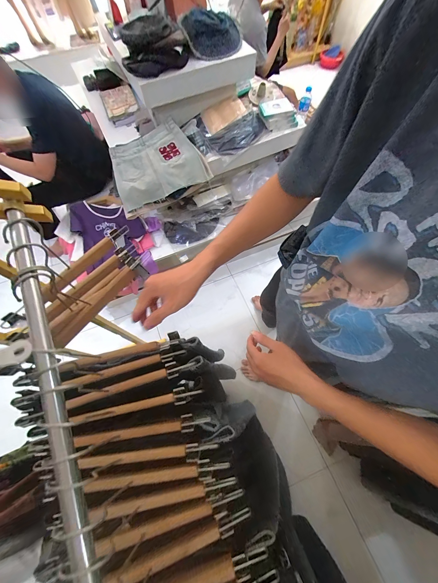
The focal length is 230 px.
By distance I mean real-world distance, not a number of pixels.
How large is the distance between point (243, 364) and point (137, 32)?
1.55m

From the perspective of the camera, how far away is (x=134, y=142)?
3.642ft

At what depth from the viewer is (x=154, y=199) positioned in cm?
111.8

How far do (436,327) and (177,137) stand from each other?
124.2 cm

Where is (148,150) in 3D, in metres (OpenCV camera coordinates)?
(-0.334, -0.670, 1.087)

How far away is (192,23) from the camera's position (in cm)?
90.3

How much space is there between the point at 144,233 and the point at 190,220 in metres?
0.28

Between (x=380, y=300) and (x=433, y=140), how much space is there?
0.17 m

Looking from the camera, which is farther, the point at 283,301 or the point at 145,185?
the point at 145,185

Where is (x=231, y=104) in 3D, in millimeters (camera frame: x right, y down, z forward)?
(66, -972, 1186)

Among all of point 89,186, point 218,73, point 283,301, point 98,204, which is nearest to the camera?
point 283,301

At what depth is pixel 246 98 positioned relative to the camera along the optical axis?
47.29 inches

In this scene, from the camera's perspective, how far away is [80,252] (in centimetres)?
124.9

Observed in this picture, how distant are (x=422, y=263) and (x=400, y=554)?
1.53 metres

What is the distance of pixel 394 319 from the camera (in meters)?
0.25

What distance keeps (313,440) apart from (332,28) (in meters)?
2.92

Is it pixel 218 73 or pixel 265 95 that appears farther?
pixel 265 95

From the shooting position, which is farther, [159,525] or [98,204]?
[98,204]

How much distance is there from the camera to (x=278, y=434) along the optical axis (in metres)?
1.21

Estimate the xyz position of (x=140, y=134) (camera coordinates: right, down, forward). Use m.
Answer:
(-0.393, -0.781, 1.137)

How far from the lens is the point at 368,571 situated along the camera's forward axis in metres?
0.97

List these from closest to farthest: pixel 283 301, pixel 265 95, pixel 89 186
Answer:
pixel 283 301, pixel 265 95, pixel 89 186

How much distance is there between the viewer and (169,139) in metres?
1.11
